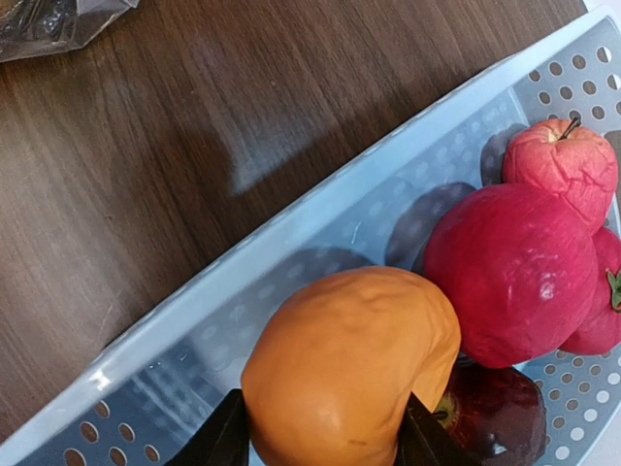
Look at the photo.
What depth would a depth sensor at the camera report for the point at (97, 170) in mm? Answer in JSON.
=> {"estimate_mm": 113}
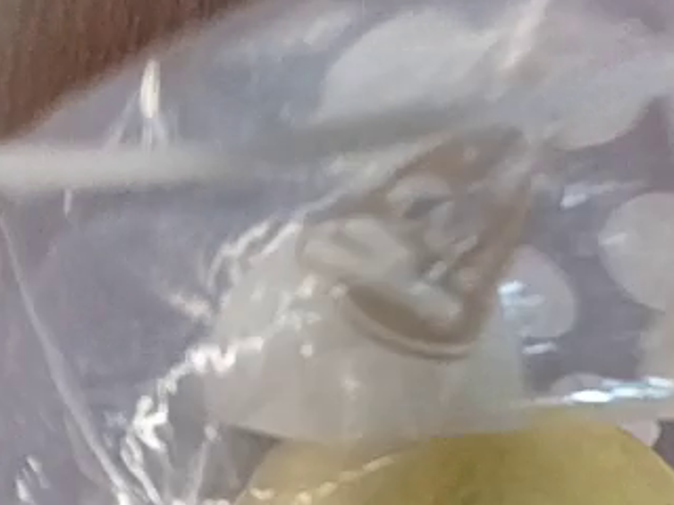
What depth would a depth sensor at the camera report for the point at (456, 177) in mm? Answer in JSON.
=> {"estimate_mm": 177}
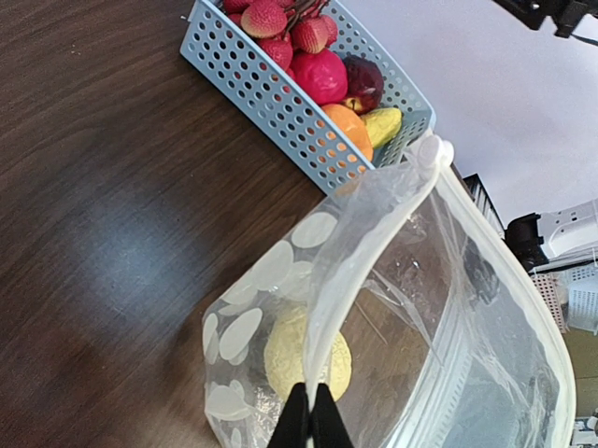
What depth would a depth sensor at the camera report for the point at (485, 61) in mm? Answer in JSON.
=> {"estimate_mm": 464}
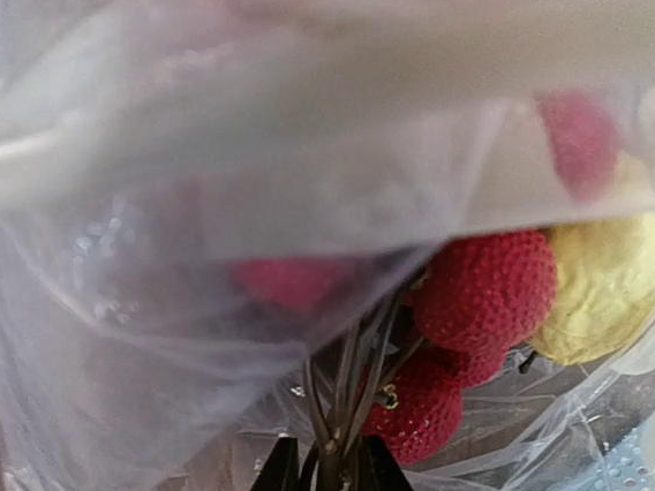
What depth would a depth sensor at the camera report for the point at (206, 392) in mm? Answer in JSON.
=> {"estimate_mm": 128}
